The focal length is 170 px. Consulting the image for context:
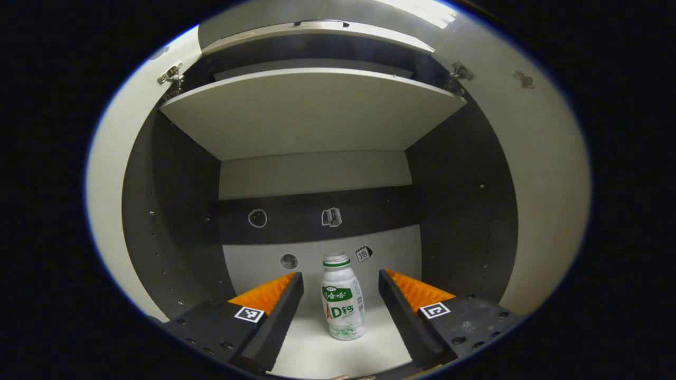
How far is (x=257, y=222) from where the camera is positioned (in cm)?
34.4

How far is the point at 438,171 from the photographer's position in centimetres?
31.7

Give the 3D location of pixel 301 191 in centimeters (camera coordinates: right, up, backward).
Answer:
(-8.0, 0.3, -37.5)

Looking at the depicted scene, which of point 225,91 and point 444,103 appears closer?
point 225,91

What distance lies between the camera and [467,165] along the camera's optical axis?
0.235 meters

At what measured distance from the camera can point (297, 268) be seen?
1.110ft

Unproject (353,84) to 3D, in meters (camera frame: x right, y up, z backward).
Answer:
(0.022, 0.162, -0.181)

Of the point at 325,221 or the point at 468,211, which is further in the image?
the point at 325,221

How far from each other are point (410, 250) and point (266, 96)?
1.559 feet

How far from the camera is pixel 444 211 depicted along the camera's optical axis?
307 millimetres

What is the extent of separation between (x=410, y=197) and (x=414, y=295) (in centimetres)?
35.7

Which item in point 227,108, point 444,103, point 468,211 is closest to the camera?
point 227,108

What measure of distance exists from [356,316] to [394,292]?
171mm

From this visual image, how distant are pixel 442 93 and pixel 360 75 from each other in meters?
0.142

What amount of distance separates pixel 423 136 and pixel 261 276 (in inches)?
21.09

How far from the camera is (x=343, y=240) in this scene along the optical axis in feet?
1.204

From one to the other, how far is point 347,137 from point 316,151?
95 millimetres

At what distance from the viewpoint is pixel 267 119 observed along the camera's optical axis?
0.235m

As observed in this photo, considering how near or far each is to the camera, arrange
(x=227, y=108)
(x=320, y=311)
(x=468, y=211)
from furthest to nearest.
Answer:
(x=320, y=311)
(x=468, y=211)
(x=227, y=108)

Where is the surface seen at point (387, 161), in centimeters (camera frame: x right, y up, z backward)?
(13.3, 9.3, -42.4)

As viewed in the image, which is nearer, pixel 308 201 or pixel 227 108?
pixel 227 108

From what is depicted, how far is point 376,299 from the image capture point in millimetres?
346

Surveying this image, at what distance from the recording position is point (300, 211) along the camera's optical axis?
36.5 cm
